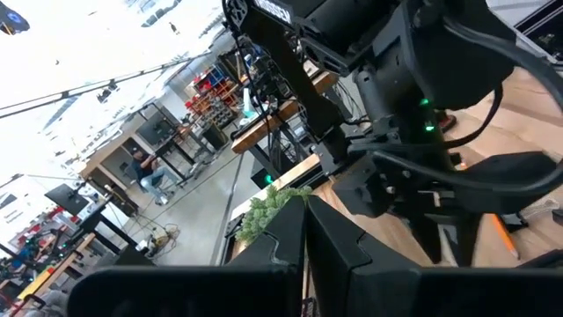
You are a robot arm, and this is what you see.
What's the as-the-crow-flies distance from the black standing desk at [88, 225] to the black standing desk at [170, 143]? approx. 2206 mm
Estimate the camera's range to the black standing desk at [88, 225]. approx. 3685 mm
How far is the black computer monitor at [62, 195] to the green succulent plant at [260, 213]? approx. 4333 mm
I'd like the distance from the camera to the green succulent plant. approx. 457 mm
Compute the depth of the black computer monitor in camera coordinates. approx. 3695 mm
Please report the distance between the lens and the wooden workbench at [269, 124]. approx. 1666 mm
